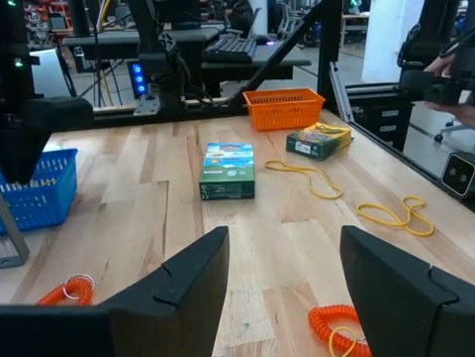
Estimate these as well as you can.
how far till the fingertips are even with the blue tray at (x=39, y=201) Answer: 23cm
How far does the blue tray sit to either side of the jaws? Answer: 26cm left
